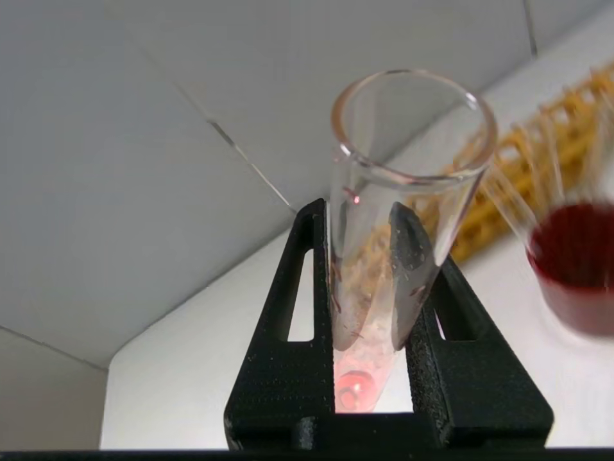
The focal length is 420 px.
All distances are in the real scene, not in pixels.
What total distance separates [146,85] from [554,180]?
1.462ft

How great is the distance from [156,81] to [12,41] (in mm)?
130

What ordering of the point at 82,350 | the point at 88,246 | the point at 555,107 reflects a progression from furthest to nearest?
the point at 82,350
the point at 88,246
the point at 555,107

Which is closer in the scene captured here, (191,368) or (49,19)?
(49,19)

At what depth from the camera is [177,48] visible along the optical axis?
1.471 feet

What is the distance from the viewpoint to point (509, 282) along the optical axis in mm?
391

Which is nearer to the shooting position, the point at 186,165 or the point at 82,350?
the point at 186,165

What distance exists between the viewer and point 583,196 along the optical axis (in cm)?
30.6

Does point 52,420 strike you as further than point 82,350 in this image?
Yes

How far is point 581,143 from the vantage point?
0.406 meters

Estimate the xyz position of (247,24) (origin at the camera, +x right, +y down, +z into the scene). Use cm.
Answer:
(-6.5, -22.5, 45.2)

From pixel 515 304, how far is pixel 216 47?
1.337 feet

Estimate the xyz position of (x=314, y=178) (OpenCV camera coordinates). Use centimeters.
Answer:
(1.2, -7.5, 59.3)

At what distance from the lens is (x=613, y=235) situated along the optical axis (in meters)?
0.297

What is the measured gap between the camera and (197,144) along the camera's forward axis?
51.9cm

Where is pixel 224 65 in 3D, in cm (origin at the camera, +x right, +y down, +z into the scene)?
(-9.3, -18.8, 47.2)

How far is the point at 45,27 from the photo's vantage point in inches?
15.96

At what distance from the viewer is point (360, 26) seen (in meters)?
0.482

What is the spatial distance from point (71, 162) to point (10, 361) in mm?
353

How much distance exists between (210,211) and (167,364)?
0.748ft

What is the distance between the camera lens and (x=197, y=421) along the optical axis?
50.8 centimetres

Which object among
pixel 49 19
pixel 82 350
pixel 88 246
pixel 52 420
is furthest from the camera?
pixel 52 420

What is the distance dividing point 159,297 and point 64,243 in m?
0.159
